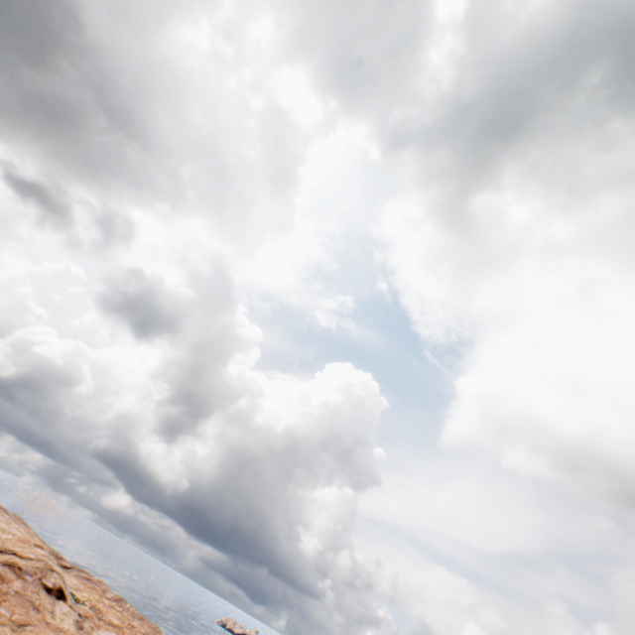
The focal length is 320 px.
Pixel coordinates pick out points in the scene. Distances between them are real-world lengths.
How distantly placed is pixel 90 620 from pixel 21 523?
731 inches

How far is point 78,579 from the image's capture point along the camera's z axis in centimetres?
4538

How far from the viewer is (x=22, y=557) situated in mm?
28266

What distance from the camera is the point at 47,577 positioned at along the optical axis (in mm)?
28562

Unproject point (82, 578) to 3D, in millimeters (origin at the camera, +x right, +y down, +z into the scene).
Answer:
(-34135, 38033, 46188)

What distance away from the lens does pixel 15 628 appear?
22.6 m

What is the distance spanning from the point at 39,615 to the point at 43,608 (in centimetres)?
88

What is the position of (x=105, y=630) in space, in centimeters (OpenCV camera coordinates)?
(-2542, 3756, 3809)

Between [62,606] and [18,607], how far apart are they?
5.15 m

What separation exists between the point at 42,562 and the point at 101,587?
2569cm

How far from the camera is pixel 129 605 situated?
47969 millimetres

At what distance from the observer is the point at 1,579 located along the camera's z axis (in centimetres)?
2484

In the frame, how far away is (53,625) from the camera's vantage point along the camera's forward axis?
1000 inches

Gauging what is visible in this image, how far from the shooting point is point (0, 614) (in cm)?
2256

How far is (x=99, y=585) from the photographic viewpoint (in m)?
47.2

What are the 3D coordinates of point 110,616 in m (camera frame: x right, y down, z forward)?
(-27.49, 39.75, 42.19)
